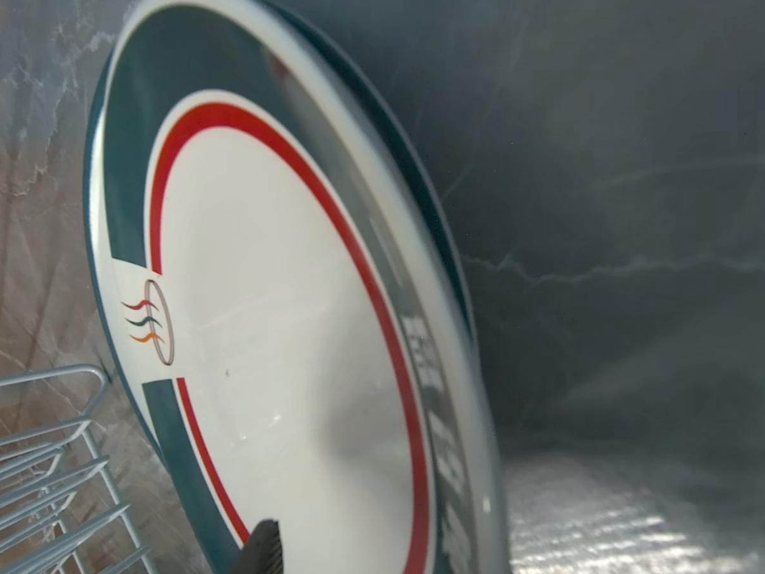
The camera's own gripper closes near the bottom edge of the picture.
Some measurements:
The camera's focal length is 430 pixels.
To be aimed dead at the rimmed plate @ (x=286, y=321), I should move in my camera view up.
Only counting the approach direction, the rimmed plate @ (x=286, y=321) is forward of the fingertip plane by 0.045 m.
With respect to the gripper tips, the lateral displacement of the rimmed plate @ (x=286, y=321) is 0.024 m left.
